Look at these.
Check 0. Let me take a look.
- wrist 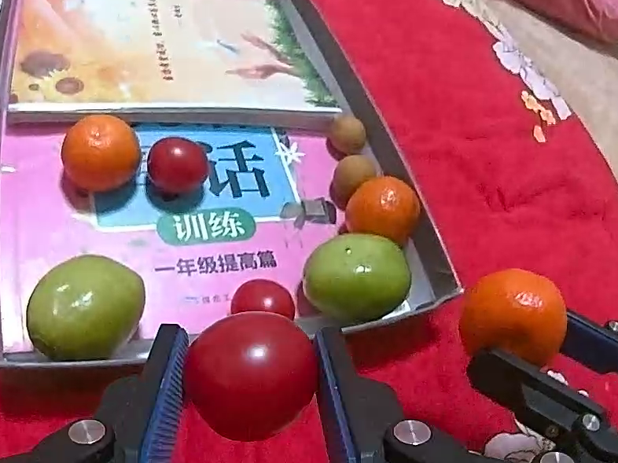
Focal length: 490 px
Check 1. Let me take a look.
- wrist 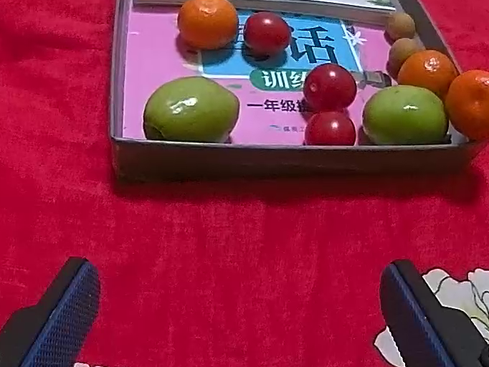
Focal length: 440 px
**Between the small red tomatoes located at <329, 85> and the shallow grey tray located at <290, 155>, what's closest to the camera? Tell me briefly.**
The shallow grey tray is closest.

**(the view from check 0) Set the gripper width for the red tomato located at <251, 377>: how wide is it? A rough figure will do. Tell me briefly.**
I'd say 3 cm.

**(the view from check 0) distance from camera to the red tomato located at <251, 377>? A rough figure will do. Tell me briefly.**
Close to 10 cm.

